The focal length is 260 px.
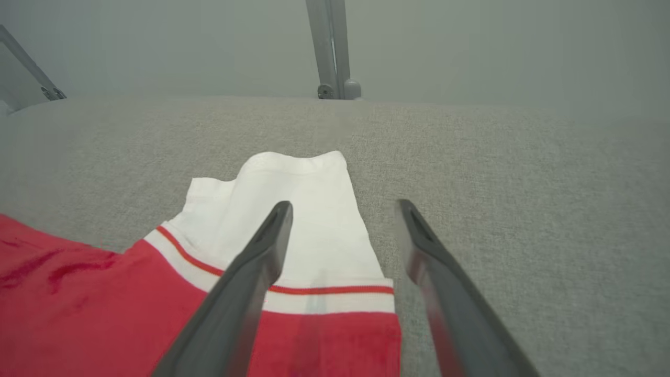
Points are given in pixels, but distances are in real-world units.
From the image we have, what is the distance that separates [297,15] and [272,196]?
47.5 cm

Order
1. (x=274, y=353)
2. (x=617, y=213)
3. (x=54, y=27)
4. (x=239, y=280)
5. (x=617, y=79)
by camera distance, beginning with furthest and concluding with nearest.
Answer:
(x=54, y=27) > (x=617, y=79) > (x=617, y=213) > (x=274, y=353) > (x=239, y=280)

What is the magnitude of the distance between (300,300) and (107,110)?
0.408 metres

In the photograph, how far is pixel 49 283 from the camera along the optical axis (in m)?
0.149

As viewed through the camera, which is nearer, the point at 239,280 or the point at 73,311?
the point at 239,280

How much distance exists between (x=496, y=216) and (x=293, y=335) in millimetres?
145

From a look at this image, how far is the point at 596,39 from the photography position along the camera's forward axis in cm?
41.1

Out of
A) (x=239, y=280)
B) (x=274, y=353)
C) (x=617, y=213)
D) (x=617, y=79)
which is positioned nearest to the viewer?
(x=239, y=280)

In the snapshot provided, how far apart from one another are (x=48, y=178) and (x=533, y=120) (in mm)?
490

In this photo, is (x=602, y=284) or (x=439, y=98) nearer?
(x=602, y=284)

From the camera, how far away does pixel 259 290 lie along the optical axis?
74 mm

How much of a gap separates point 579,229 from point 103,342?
0.282m

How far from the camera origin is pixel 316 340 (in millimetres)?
119

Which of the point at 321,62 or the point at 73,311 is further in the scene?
the point at 321,62

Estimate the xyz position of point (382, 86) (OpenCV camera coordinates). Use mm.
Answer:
(109, -231, 591)

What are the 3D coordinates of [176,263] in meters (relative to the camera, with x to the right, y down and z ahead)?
(-0.095, 0.046, 0.152)

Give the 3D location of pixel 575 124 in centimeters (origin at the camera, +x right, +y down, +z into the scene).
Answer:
(22.9, -5.9, 23.7)

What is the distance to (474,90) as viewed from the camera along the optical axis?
53.9 cm

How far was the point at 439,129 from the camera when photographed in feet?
0.805

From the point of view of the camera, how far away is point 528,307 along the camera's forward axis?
0.131 m

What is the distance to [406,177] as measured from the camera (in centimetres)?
20.0

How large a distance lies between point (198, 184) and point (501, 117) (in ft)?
0.943

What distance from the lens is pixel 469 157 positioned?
210 mm
